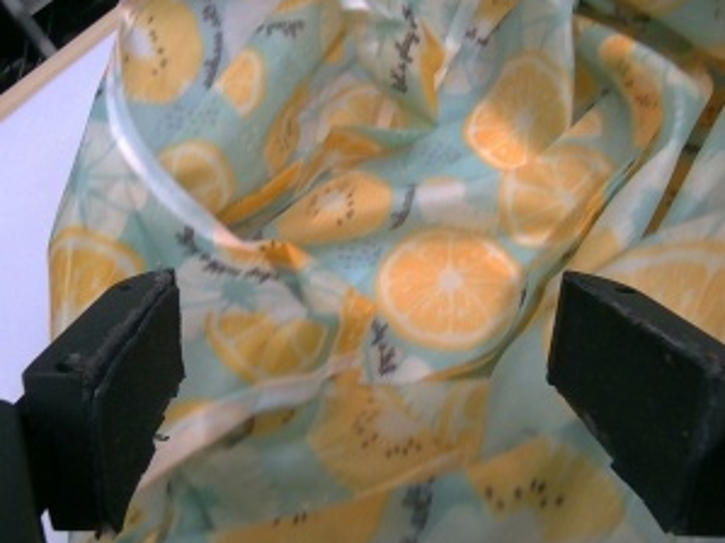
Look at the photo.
In the real scene, the spot at pixel (675,301) and the fruit-print bag at (389,219) are separated by 9.9 centimetres, point to point.
The spot at pixel (663,212) and the spot at pixel (665,10) sit about 7.2 centimetres from each other.
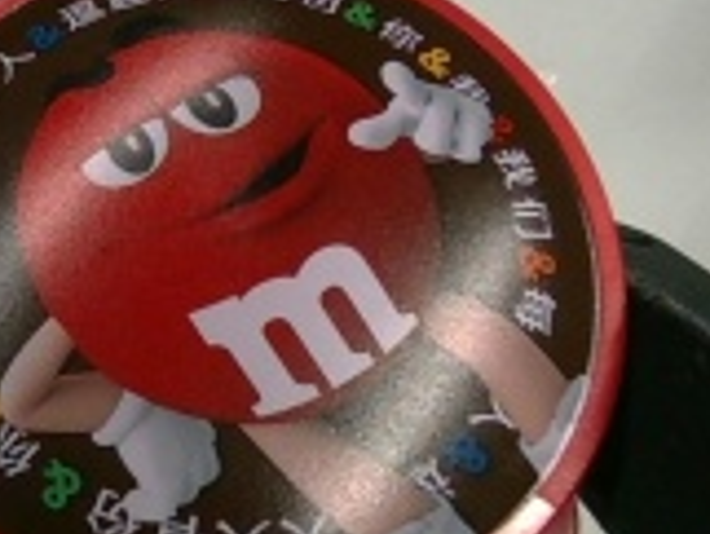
In the real scene, the spot at pixel (350,280) and the round red candy tub at (227,284) are separated by 0.9 centimetres, point to point.
The spot at pixel (116,103) and the spot at pixel (487,408) sit about 3.5 centimetres from each other.
